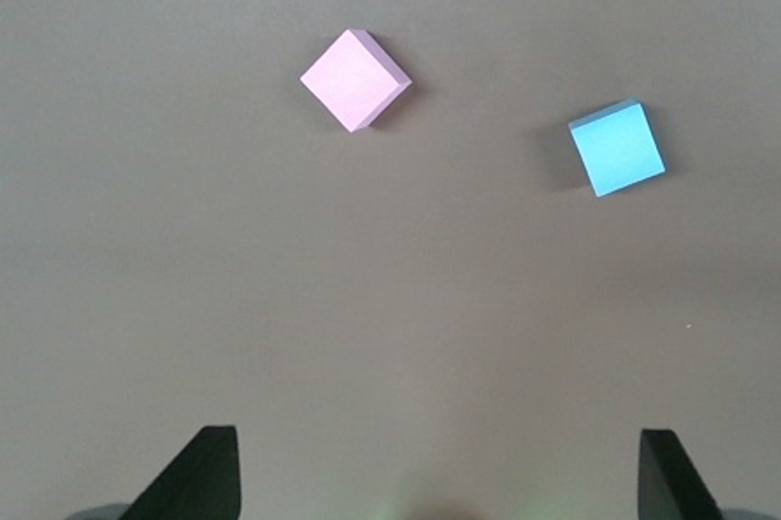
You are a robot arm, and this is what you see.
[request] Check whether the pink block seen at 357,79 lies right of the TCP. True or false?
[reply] false
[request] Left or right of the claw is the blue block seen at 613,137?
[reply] Right, judging by the image.
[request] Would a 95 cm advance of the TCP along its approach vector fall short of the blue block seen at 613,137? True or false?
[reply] false
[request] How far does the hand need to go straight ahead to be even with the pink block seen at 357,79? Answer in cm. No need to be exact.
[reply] Around 41 cm forward.
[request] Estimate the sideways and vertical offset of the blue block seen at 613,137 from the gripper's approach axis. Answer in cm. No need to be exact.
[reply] It's 12 cm right and 9 cm up.
